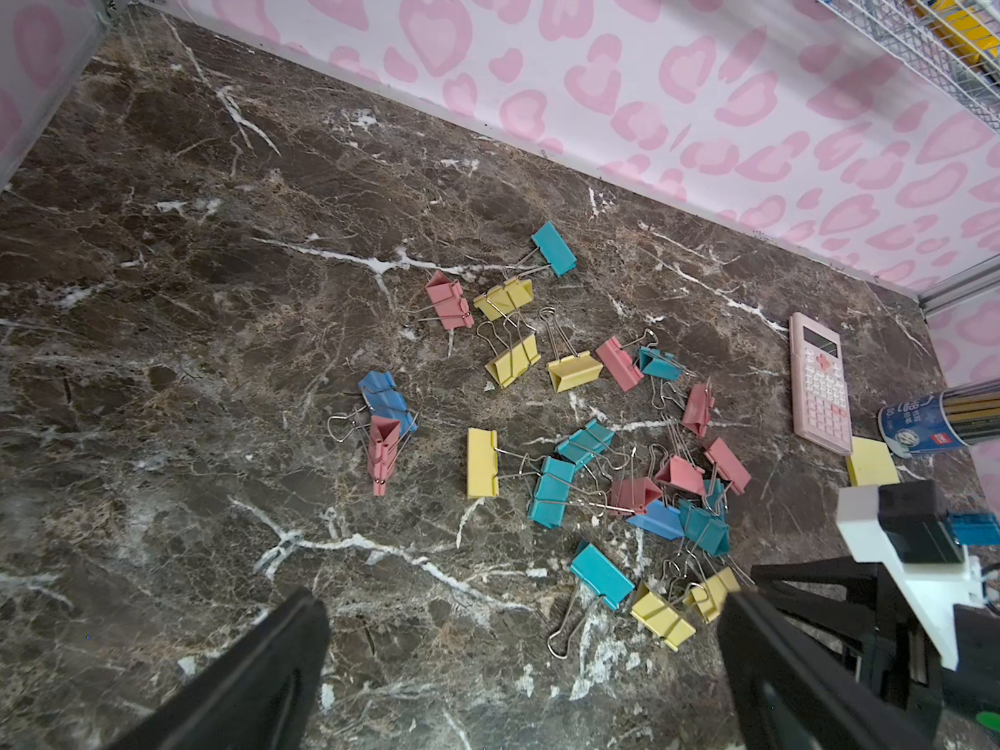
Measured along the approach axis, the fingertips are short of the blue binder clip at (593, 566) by 0.182 m.
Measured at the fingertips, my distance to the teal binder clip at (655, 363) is 0.367 m.
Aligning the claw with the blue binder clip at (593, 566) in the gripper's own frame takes 0.058 m to the right and 0.203 m down.
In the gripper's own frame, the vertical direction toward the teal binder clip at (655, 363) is down.
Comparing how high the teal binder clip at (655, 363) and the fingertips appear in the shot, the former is higher.
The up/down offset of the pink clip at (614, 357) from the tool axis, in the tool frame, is 0.090 m down.
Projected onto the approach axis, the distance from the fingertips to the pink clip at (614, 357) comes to 0.324 m.
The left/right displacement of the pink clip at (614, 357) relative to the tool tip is 0.092 m to the right.
